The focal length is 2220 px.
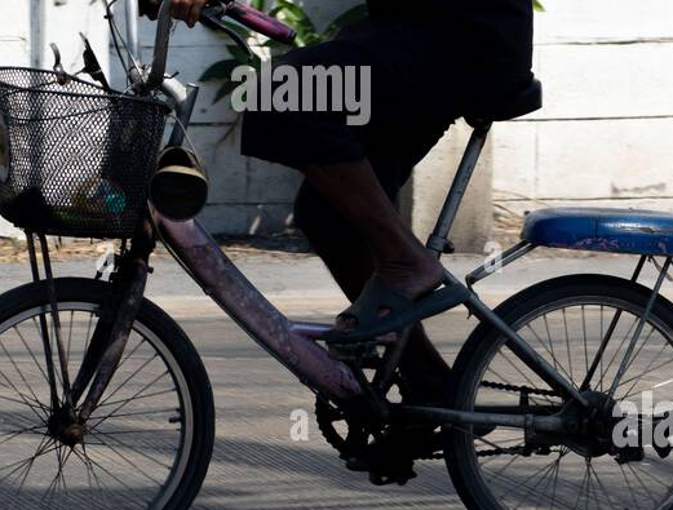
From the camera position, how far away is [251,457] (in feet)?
20.6

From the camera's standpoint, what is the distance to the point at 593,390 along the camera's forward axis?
5.17 meters

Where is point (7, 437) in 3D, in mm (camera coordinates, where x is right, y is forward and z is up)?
(-734, 4959, -406)

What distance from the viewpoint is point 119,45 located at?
481 centimetres

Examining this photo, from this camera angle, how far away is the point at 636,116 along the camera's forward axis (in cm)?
1008

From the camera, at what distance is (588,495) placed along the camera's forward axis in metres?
5.32

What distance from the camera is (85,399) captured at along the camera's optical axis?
194 inches

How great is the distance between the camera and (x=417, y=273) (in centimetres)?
500

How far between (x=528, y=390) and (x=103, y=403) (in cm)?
99

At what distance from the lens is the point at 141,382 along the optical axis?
493cm

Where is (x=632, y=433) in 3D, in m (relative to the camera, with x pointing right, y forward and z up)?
(0.69, 5.18, -0.41)

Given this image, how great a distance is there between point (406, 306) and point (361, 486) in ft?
3.68

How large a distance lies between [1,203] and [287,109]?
25.5 inches

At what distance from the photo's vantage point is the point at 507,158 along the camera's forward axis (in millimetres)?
9996

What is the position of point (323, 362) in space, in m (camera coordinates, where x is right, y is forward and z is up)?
(-0.03, 5.04, -0.24)

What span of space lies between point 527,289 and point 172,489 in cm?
92

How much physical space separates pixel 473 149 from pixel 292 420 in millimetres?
1787
